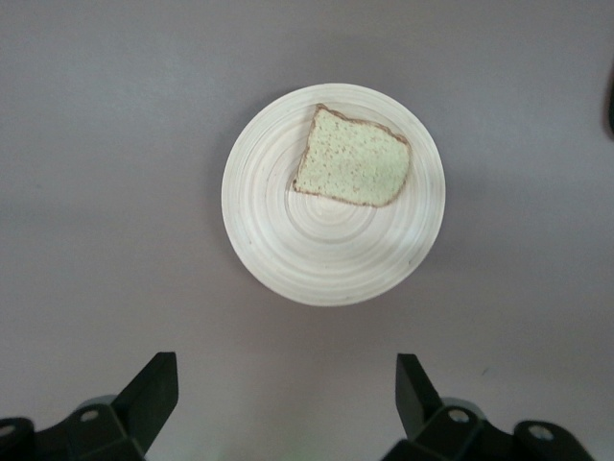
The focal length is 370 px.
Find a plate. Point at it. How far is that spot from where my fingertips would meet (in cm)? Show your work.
Where the fingertips would meet: at (286, 375), depth: about 16.4 cm
Plate: at (322, 252), depth: about 54.7 cm
Ahead = object depth - fingertip depth = 54.7 - 16.4 = 38.3 cm
Right of the fingertips: about 2.9 cm
Down from the fingertips: about -3.7 cm
Distance = sqrt(ahead^2 + right^2 + down^2) = sqrt(38.3^2 + 2.9^2 + (-3.7)^2) = 38.6 cm
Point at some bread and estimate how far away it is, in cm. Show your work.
Position in the image: (355, 162)
Edge pixels: (306, 146), (405, 178)
Size in the image = sqrt((405 - 306)^2 + (178 - 146)^2) = 104 px
Real size: about 13.9 cm
Distance from the camera = focal length * real size / size in the image = 370 * 13.9 / 104 = 49.5 cm
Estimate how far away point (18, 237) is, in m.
0.522
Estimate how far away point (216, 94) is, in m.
0.495
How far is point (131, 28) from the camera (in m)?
0.465
